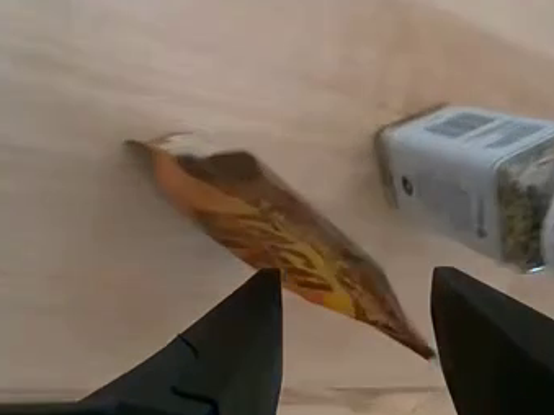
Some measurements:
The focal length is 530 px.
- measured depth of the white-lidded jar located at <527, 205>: 0.169 m.
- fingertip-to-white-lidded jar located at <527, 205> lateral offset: Right: 0.062 m.
